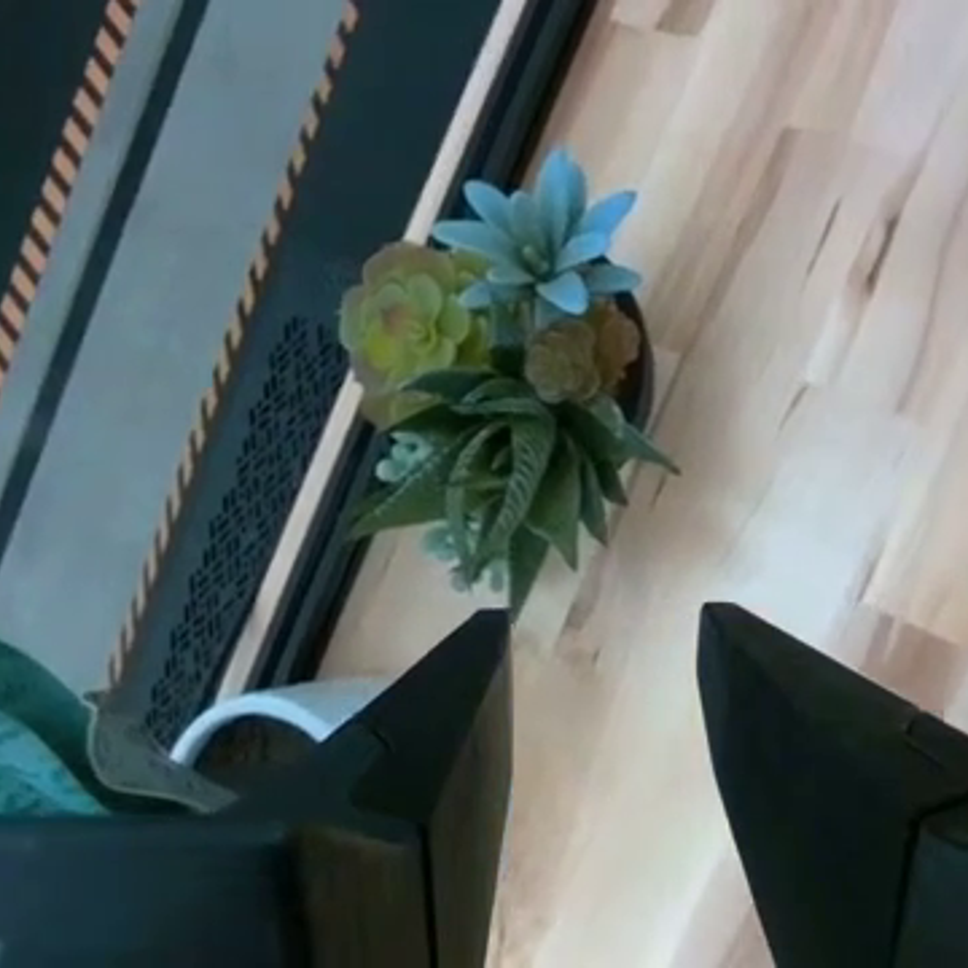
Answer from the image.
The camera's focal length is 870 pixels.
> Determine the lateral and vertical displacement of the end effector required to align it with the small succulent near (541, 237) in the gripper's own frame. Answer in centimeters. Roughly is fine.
Go 1cm to the left and 4cm up.
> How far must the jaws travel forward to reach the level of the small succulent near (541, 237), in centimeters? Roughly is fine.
Looks like 17cm.
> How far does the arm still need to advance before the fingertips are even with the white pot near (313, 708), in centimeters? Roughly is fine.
The white pot near (313, 708): 16cm.
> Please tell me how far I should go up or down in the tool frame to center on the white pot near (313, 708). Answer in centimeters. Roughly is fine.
It's 12cm down in the gripper's frame.
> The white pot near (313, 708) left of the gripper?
yes
